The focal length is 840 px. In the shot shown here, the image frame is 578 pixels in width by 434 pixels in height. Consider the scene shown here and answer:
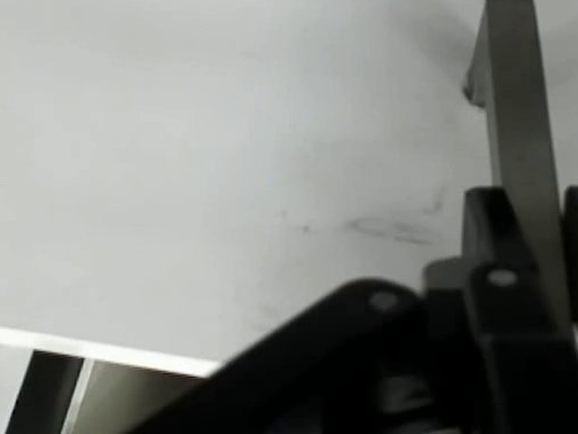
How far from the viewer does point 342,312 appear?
118 mm

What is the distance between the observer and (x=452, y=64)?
216 millimetres

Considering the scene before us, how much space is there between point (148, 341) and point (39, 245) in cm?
3.5

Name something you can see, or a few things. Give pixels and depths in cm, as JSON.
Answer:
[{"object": "grey handle", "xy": [517, 78], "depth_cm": 18.4}]

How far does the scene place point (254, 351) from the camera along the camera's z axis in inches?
4.37

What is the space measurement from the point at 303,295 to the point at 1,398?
0.875 ft

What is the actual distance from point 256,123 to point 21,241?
0.061 metres

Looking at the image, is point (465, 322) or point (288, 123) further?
point (288, 123)

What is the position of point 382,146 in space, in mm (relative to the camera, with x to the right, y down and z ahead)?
(23, -18, 207)

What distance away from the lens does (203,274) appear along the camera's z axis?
0.195 m

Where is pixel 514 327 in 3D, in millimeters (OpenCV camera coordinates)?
(30, 15, 110)

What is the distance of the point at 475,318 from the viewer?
117mm

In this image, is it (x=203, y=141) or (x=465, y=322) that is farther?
(x=203, y=141)

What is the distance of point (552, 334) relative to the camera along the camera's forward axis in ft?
0.344

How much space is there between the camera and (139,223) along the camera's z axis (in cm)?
20.2

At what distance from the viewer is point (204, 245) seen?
7.81 inches

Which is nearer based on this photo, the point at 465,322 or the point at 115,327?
the point at 465,322

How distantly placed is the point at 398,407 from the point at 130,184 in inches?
4.16
